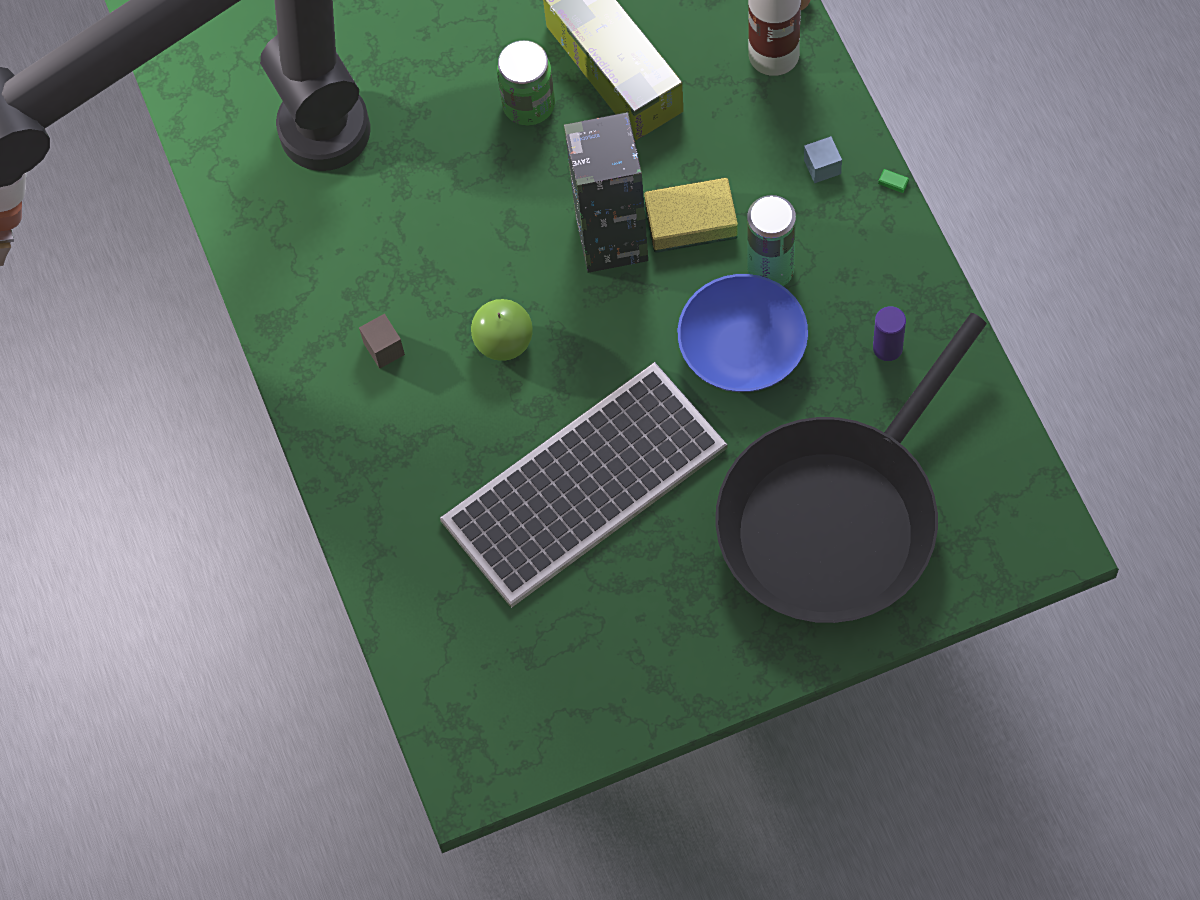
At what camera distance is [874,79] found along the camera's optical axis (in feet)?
12.977

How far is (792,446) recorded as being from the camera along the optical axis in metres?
3.059

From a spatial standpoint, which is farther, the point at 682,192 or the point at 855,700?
the point at 855,700

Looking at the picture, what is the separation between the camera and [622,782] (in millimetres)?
3562

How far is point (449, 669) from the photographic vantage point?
299.7cm

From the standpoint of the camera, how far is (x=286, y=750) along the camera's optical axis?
3.602 m

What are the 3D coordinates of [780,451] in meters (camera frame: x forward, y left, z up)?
(3.057, -0.199, -0.002)

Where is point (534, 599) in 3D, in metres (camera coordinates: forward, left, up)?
(3.024, 0.071, -0.163)

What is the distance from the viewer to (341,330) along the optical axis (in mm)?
3166

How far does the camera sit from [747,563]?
3.024 meters

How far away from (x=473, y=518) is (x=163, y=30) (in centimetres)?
62.2

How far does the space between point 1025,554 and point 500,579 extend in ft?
1.874

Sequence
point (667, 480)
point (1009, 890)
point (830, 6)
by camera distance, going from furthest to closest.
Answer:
point (830, 6)
point (1009, 890)
point (667, 480)

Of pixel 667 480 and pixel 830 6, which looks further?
pixel 830 6

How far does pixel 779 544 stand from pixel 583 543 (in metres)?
0.214

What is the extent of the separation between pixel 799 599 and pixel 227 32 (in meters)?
0.994

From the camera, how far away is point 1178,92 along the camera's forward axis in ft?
12.866
